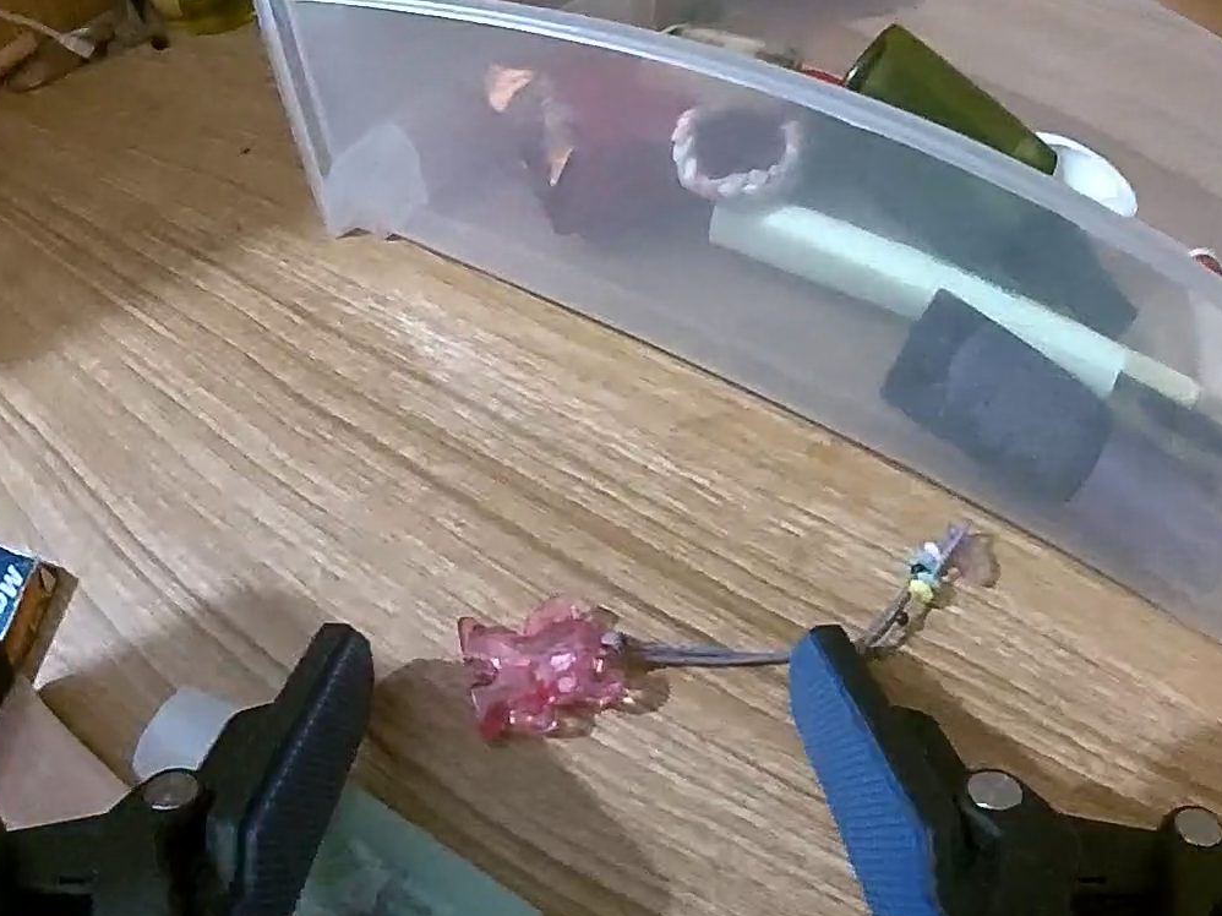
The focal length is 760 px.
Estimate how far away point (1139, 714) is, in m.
0.112
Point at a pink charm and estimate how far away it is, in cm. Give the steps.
Pixel: (539, 679)
Edge pixels: (471, 684), (618, 654)
Size in pixels = √((618 − 471)² + (684 − 654)²) = 150 px
Real size ≈ 2.6 cm
Distance from the camera = focal length × real size ÷ size in pixels = 760 × 2.6 ÷ 150 = 13.2 cm
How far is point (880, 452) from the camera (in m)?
0.148
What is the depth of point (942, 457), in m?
0.138
